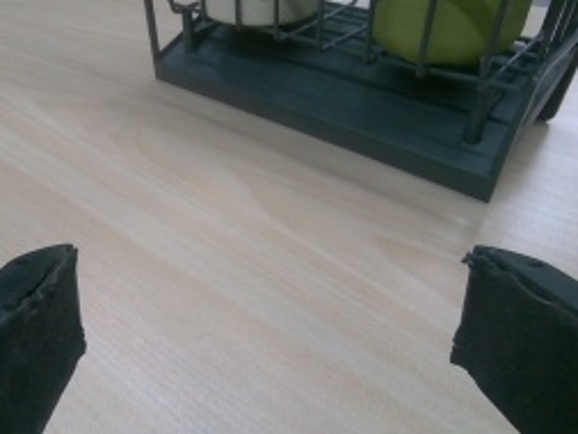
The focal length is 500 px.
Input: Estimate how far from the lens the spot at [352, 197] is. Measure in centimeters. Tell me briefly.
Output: From where the picture was taken, the spot at [352, 197] is about 24.2 centimeters away.
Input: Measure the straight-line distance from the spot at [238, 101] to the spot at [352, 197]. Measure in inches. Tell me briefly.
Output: The real-world distance between the spot at [238, 101] and the spot at [352, 197] is approximately 4.2 inches.
